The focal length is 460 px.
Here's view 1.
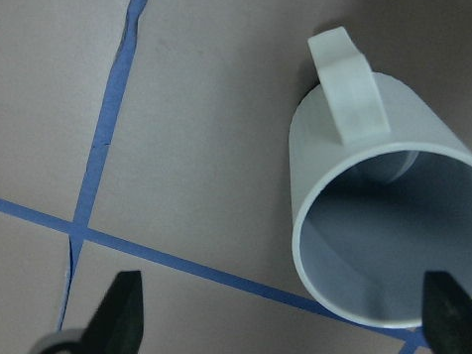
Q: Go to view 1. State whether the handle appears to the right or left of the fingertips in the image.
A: Right.
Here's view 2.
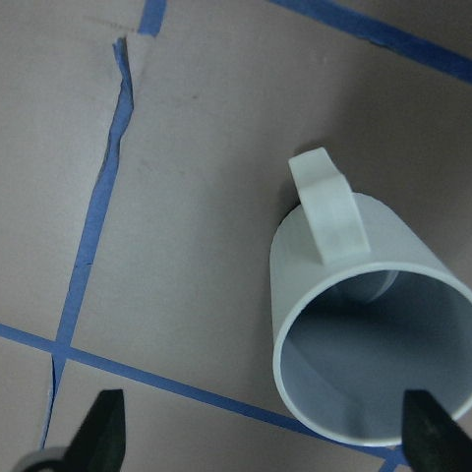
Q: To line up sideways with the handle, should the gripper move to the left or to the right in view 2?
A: Right.
